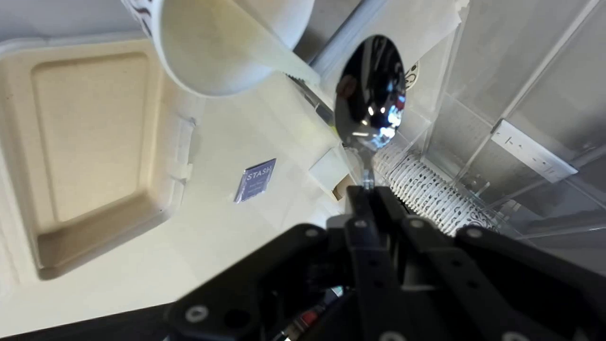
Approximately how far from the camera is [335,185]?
30.94 inches

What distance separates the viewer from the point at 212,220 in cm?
54.4

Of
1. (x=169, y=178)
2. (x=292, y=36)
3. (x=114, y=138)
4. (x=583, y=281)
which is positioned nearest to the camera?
(x=583, y=281)

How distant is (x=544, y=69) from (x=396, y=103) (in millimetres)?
315

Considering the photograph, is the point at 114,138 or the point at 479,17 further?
the point at 479,17

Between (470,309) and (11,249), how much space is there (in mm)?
307

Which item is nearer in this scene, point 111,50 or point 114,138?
point 111,50

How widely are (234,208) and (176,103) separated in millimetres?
293

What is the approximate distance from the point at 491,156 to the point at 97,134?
0.633 m

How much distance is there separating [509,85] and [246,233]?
0.508m

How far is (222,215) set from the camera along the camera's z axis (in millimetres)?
554

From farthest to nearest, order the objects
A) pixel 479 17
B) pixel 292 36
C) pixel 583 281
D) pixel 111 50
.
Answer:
pixel 479 17, pixel 111 50, pixel 292 36, pixel 583 281

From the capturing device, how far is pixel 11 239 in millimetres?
245

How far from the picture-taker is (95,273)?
0.415m

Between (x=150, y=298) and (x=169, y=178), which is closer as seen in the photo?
(x=169, y=178)

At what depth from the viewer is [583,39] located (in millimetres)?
314

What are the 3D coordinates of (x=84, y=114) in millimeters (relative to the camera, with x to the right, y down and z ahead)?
(-166, -43, 260)

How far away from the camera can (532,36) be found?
356mm

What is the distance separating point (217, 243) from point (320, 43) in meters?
0.476

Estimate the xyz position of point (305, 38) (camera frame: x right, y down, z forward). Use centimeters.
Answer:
(-0.1, -8.9, 23.2)

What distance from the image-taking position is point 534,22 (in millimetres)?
342

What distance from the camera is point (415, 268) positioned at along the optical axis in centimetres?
10.9

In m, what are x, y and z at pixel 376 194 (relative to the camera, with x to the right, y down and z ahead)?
(0.031, 0.010, 0.155)
